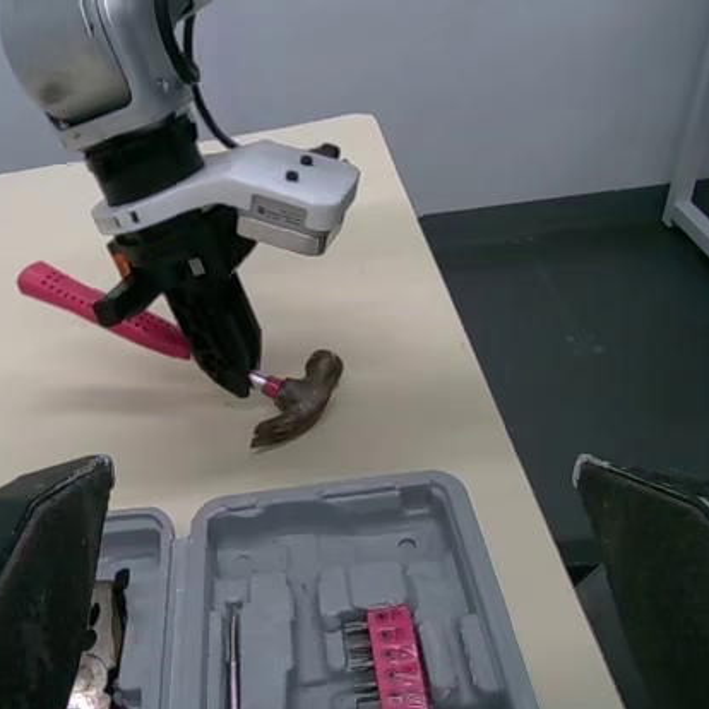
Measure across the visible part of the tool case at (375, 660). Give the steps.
Actual size: about 14.5 cm
Edges: (116, 693), (515, 643)
Size in the image = sqrt((515 - 116)^2 + (693 - 643)^2) = 402 px
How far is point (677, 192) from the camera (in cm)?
167.8
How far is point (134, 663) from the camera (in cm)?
25.0
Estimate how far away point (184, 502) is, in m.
0.323
